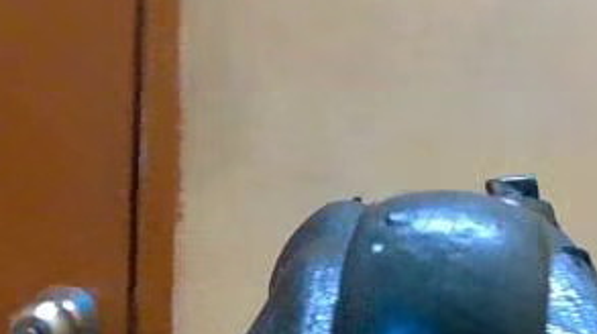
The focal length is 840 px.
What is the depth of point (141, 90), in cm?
64.3
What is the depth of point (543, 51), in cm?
61.6
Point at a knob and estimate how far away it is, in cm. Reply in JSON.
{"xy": [49, 326], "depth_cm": 61.7}
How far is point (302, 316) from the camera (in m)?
0.072
